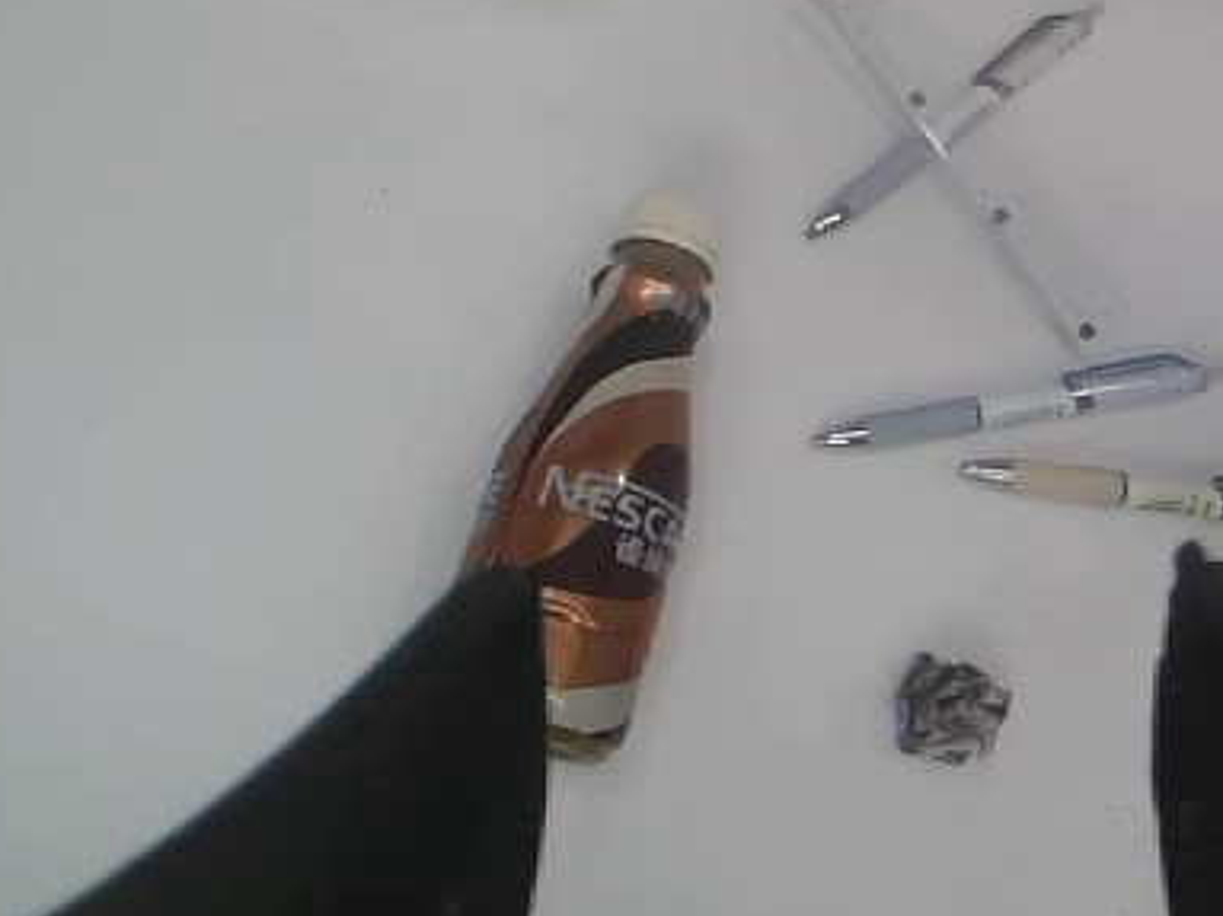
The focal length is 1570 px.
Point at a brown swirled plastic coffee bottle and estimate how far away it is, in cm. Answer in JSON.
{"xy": [585, 499], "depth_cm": 42.8}
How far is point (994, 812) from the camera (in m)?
0.481
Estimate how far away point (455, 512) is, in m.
0.476
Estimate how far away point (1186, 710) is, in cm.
11.1
